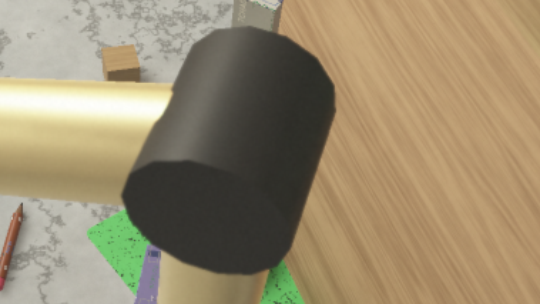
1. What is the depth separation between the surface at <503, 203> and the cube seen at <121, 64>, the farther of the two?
Depth-wise, the cube seen at <121, 64> exceeds the surface at <503, 203> by 60.7 cm.
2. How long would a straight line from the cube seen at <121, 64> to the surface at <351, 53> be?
The vector from the cube seen at <121, 64> to the surface at <351, 53> has a length of 51.5 cm.
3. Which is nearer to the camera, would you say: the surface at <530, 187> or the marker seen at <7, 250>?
Looking at the surface at <530, 187> and the marker seen at <7, 250>, what sits nearer the lens is the surface at <530, 187>.
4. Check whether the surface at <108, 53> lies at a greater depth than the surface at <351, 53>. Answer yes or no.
yes
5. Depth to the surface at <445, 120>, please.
From where the picture was taken, the surface at <445, 120> is about 67.9 cm away.
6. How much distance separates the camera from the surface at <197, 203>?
The surface at <197, 203> lies at roughly 30.0 cm from the camera.
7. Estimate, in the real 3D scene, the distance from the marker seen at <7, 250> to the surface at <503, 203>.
distance from the marker seen at <7, 250> to the surface at <503, 203> is roughly 65.3 cm
